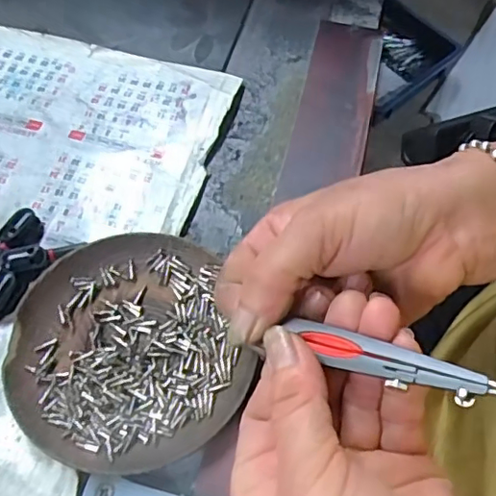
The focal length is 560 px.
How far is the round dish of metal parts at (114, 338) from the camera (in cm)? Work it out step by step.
Opposite edges: (4, 358), (257, 356)
Actual size ≈ 12.5 cm
Apparent size = √((257 − 4)² + (358 − 356)²) = 253 px
Distance from the camera = focal length × actual size / apparent size = 560 × 12.5 / 253 = 27.7 cm
